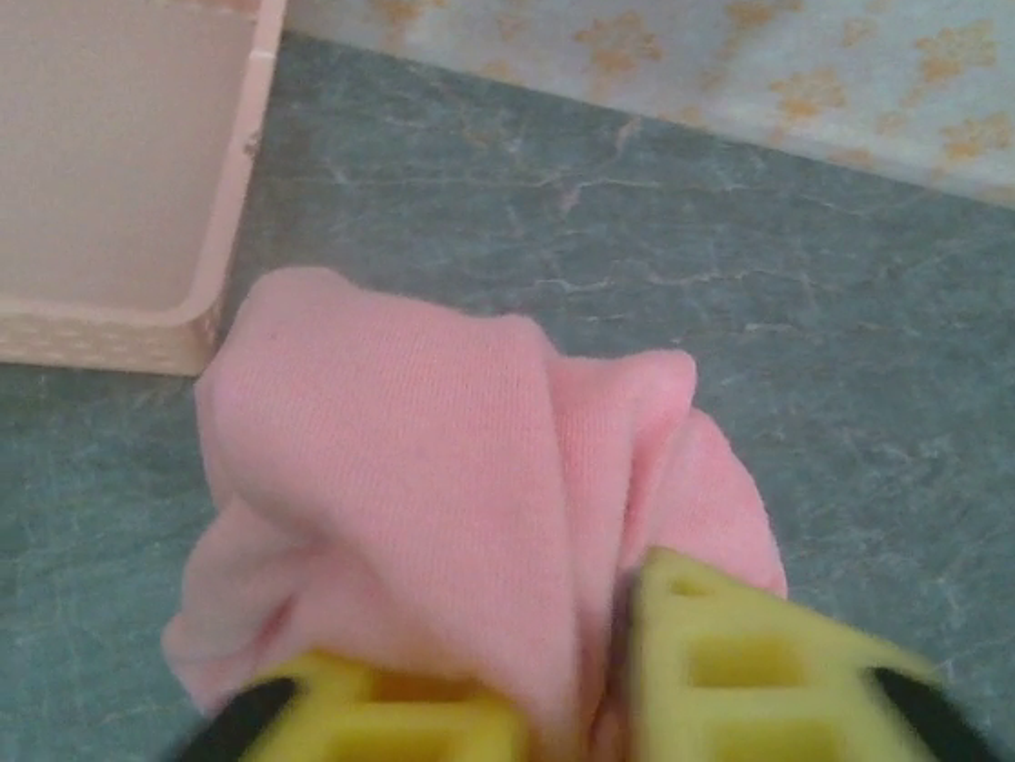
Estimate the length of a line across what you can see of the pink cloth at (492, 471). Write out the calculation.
Actual size: about 4.1 cm
Opposite edges: (463, 676), (515, 317)
Apparent size = sqrt((515 - 463)^2 + (676 - 317)^2) = 363 px
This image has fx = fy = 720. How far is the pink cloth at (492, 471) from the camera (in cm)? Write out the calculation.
Depth = focal length * actual size / apparent size = 720 * 4.1 / 363 = 8.1 cm
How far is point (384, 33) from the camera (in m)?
0.456
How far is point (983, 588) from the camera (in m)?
0.416
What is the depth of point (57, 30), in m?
0.388
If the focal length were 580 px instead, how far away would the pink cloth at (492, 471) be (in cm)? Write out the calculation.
Depth = focal length * actual size / apparent size = 580 * 4.1 / 363 = 6.6 cm
